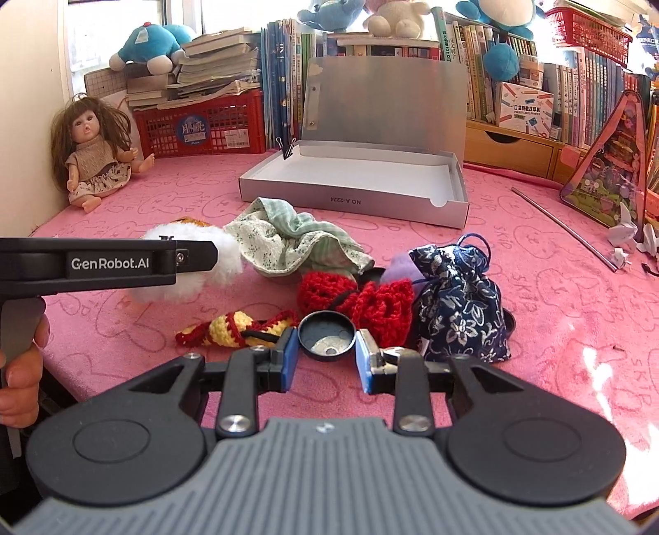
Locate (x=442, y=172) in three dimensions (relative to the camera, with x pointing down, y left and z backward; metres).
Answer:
(-0.156, -0.201, -0.489)

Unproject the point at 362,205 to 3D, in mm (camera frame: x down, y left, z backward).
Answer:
(-68, -43, -361)

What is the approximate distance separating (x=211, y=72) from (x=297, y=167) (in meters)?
0.319

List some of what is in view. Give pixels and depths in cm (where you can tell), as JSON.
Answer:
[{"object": "round black cap", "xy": [328, 336]}, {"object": "ball", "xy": [225, 255]}, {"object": "pink table cover", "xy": [556, 313], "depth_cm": 21.6}, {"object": "open silver box", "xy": [350, 202], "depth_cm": 36.4}, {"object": "doll", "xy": [93, 152], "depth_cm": 46.6}, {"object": "metal rod", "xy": [565, 227], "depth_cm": 34.3}]

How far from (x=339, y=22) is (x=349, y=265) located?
1.894 ft

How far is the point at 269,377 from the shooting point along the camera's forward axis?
0.094m

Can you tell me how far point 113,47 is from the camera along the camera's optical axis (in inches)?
20.09

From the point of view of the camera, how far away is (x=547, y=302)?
0.234 metres

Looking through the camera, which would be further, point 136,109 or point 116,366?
point 136,109

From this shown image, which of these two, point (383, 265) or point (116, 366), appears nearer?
point (116, 366)

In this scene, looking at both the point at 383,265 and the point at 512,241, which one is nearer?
the point at 383,265

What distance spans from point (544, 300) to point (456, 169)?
0.275m

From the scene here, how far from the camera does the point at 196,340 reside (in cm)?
20.9

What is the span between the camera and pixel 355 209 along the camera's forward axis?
0.367m

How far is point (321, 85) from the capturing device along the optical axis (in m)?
0.537

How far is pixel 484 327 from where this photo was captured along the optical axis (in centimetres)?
17.4

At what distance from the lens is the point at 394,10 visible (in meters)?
0.470

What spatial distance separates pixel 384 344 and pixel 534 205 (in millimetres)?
400
